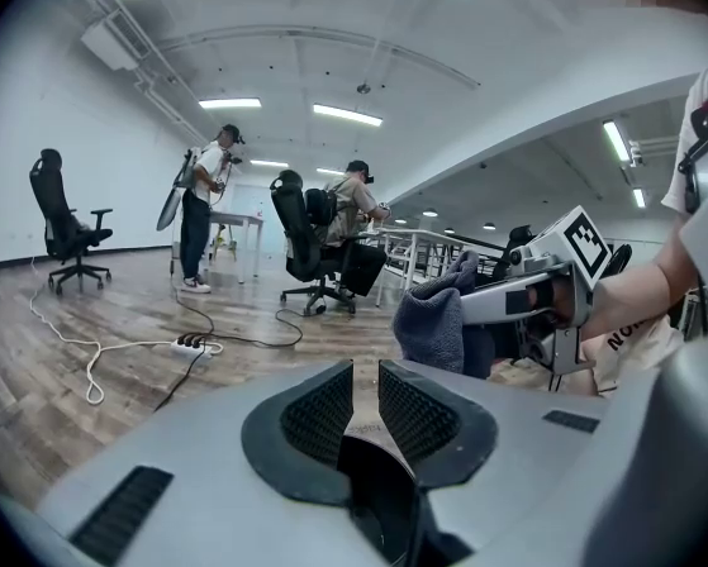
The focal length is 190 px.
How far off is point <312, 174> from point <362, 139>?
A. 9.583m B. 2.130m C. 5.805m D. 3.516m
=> B
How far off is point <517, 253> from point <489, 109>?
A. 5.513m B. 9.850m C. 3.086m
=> C
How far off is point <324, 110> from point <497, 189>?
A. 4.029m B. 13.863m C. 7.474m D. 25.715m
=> A
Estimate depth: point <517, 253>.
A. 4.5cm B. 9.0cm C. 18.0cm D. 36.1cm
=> C
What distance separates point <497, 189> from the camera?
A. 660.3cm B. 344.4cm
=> B
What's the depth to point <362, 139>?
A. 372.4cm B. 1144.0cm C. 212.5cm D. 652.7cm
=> A
